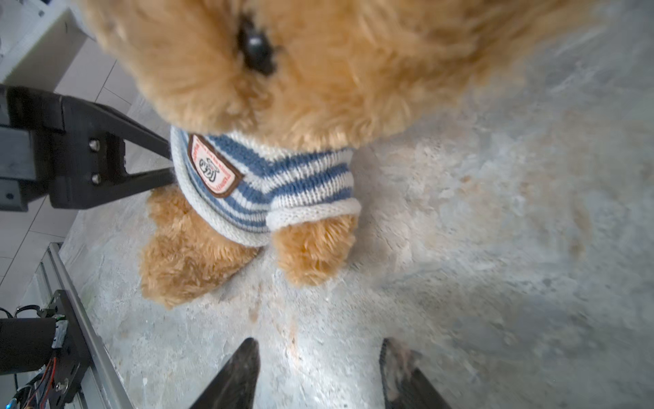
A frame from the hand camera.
Depth of the surface at [350, 330] from the viewer?
0.142 m.
the rolled white cuff at [312, 212] vs the surface at [186, 246], which is further away
The surface at [186, 246].
Can you measure the surface at [242, 118] to the rolled white cuff at [312, 212]?
0.049 m.
Is the surface at [202, 388] in front of the surface at [581, 136], as seen from the camera?
No.
Can you see whether the surface at [362, 318] or the surface at [242, 118] is farther from the camera?
The surface at [362, 318].
Any idea how far the surface at [362, 318] is from the surface at [581, 136]?
0.142 m.
What's the depth to the surface at [510, 122]?
0.130 m.
Say how far the surface at [350, 330] is from the surface at [186, 246].
0.128 m.
